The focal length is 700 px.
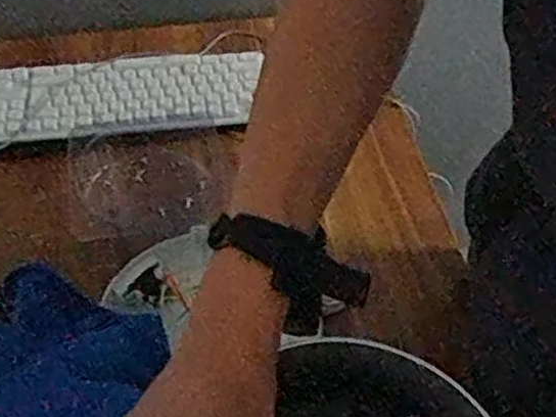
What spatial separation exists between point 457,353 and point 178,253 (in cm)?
33.8

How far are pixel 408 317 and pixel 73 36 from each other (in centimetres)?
68.7

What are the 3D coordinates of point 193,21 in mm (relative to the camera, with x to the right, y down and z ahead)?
(-119, -264, 981)

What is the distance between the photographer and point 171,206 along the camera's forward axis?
759 mm

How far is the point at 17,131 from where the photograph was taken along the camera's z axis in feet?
2.683

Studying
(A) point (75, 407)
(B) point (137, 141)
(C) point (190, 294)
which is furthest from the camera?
(B) point (137, 141)

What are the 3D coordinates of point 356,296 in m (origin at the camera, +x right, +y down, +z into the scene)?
(0.049, 0.055, 0.440)

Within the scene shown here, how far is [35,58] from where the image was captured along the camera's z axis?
0.970 metres

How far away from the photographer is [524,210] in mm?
423

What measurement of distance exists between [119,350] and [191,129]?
0.965ft

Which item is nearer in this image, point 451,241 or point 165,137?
point 451,241

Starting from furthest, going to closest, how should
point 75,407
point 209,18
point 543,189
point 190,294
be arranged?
point 209,18, point 190,294, point 75,407, point 543,189

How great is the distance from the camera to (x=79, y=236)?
2.405ft

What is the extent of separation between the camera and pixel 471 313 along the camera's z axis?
17.18 inches

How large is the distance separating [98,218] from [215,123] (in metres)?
0.181

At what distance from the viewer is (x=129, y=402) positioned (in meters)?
0.625

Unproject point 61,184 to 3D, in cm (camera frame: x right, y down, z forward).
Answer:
(-24.3, -2.7, 77.8)

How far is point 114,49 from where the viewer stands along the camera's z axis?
0.986 m

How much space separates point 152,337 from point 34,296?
0.125m

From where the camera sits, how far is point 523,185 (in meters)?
0.420

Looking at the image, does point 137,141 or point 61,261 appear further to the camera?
point 137,141

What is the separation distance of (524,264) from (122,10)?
69.5 cm
